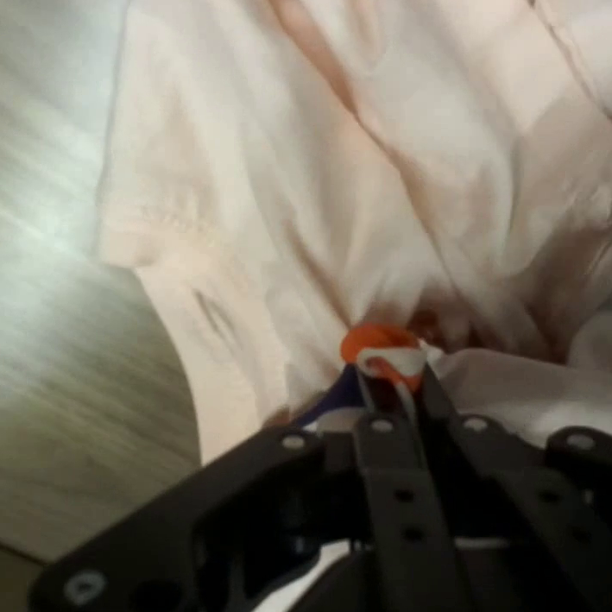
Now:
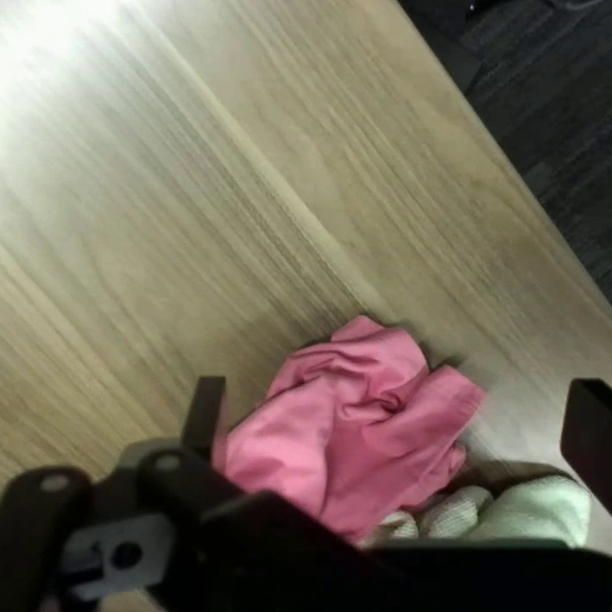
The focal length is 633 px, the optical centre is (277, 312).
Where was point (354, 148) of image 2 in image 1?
out of view
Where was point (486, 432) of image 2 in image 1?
out of view
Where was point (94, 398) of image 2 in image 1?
hidden
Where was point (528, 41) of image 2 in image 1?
out of view
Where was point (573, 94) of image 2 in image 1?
out of view
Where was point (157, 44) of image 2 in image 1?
out of view
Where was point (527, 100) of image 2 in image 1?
out of view
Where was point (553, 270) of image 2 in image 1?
out of view
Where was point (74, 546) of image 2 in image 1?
on the gripper
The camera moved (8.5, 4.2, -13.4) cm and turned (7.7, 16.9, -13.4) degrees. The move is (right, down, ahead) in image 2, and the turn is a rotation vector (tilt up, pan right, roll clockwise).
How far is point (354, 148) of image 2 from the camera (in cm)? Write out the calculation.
Match in image 1: out of view, so can't triangulate
Estimated depth ≈ 35.6 cm
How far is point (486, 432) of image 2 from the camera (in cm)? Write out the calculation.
Match in image 1: out of view, so can't triangulate
Estimated depth ≈ 41.1 cm
